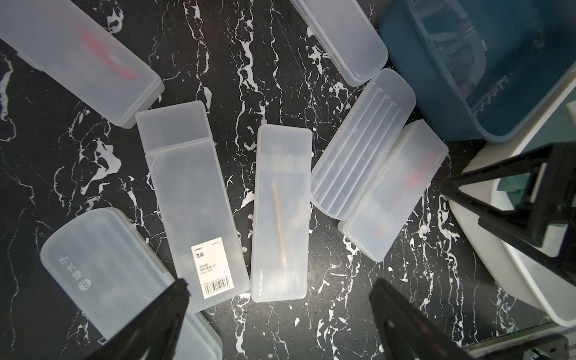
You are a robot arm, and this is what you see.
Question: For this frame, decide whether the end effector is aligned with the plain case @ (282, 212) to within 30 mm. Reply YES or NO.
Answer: NO

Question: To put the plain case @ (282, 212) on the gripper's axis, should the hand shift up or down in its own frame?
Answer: For pointing at the plain case @ (282, 212), the required vertical shift in the tool frame is down.

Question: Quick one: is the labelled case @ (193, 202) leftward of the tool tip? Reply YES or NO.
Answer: YES

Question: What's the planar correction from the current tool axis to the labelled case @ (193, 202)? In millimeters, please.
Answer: The gripper should go 95 mm left and 36 mm down.

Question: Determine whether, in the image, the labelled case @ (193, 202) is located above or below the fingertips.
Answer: The labelled case @ (193, 202) appears above the fingertips in the image.

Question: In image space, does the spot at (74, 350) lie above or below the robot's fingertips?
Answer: The spot at (74, 350) appears below the robot's fingertips in the photo.

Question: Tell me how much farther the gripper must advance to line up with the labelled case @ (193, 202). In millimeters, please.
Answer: I'd say 121 mm.

